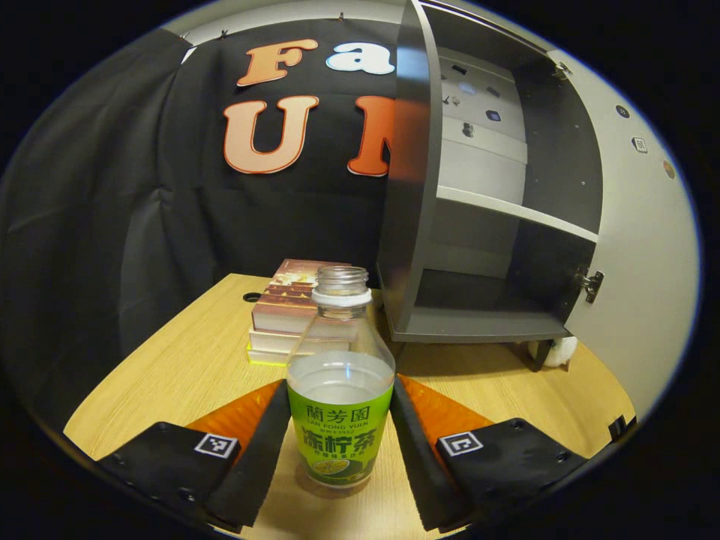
Checking: how far is point (424,318) from my camera right now?
[A] 49 mm
[B] 179 mm
[C] 342 mm
[D] 94 mm
C

Depth estimate for the wooden table @ (182,375), please.
[A] 432 mm
[B] 287 mm
B

Distance of point (542,251) from the lens?
[A] 439 mm
[B] 290 mm
A

Which sits closer to the camera, point (499,157) or point (320,104), in this frame?
[A] point (320,104)
[B] point (499,157)
B

Find the depth of point (285,235).
[A] 264 mm
[B] 735 mm
[C] 1227 mm
[D] 441 mm
B

How far away from the viewer does the grey cabinet @ (482,225) sit?
[A] 525 mm
[B] 188 mm
[C] 314 mm
A

how far is point (542,251) from the wooden table @ (182,375) in real life
[A] 271 mm
[B] 782 mm
[C] 460 mm
[D] 160 mm
B

